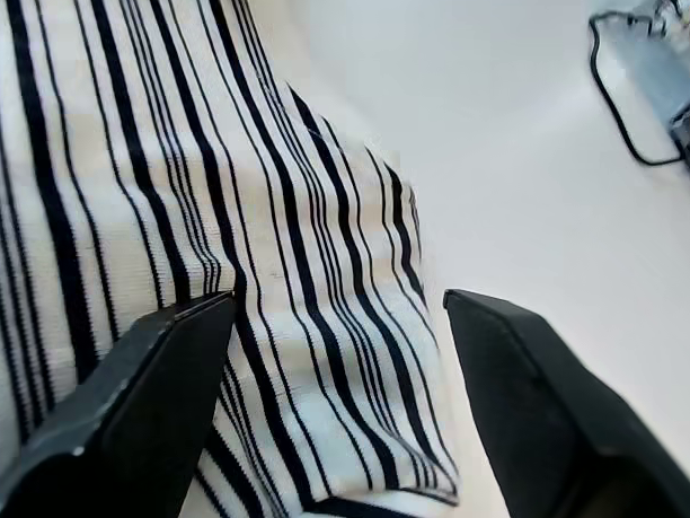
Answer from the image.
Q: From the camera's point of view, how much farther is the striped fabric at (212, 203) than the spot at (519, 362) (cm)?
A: Roughly 5.0 cm
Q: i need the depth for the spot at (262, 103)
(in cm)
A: Roughly 14.3 cm
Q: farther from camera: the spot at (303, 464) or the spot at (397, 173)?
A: The spot at (397, 173)
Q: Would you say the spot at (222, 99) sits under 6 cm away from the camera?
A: No
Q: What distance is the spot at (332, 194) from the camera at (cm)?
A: Roughly 13.8 cm
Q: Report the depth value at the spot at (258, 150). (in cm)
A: Roughly 13.0 cm
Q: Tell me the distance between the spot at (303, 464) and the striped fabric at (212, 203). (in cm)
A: Roughly 8.5 cm
